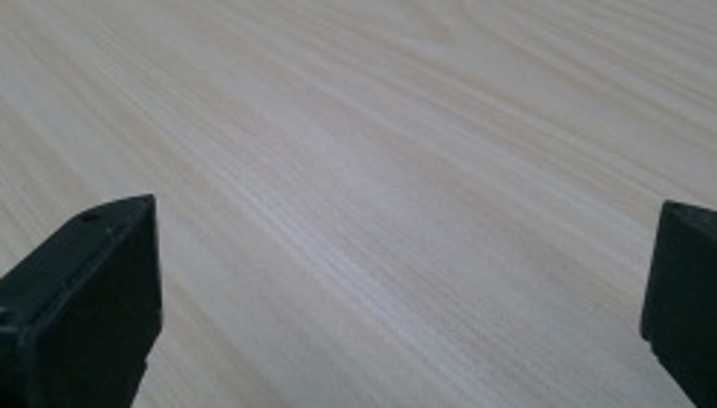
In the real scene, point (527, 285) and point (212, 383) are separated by 8.3 cm, point to point.
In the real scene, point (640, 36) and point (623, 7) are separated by 1.8 cm, point to point.
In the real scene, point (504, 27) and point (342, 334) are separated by 13.8 cm, point to point.
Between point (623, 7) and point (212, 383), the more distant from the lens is point (623, 7).
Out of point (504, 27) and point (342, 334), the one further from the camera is point (504, 27).
